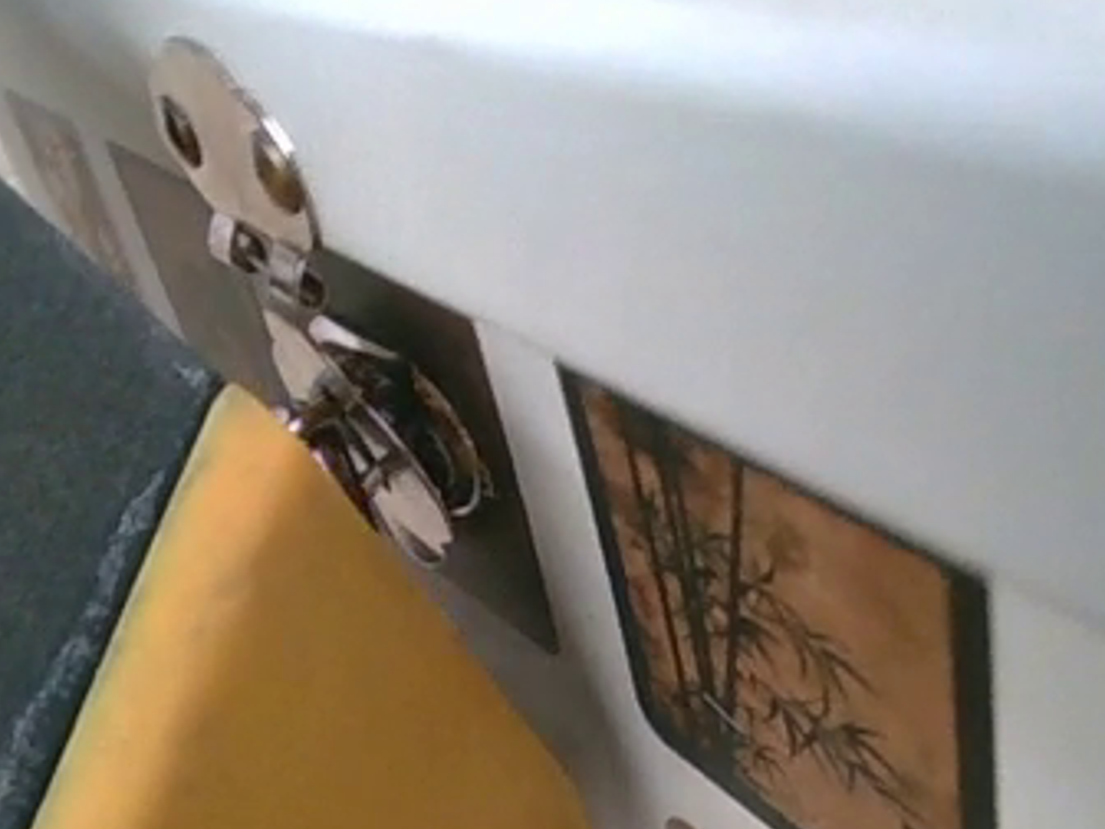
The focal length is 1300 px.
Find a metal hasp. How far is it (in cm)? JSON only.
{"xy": [369, 412], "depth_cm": 8.3}
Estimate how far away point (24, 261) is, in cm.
6.0
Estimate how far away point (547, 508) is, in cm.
7.7
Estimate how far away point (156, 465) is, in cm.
6.1
